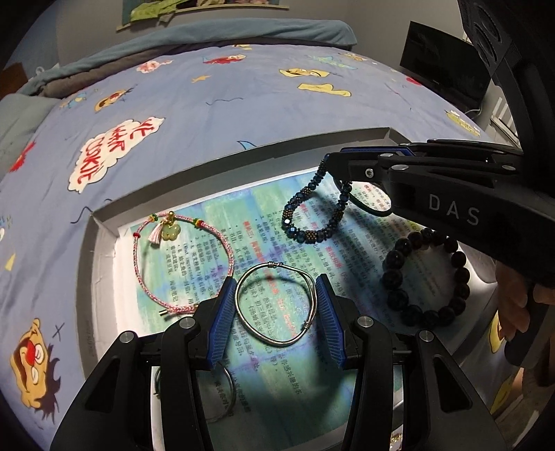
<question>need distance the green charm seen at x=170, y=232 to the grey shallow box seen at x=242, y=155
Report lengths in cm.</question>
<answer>7.9 centimetres</answer>
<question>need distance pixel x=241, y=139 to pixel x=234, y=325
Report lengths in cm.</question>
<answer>18.8 centimetres</answer>
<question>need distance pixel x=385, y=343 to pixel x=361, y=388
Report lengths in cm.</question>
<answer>2.2 centimetres</answer>
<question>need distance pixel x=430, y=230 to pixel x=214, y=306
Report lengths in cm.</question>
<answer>16.5 centimetres</answer>
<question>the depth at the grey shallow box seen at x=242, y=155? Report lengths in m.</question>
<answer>0.152 metres</answer>
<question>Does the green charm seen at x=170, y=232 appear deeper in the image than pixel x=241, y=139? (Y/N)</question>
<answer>N</answer>
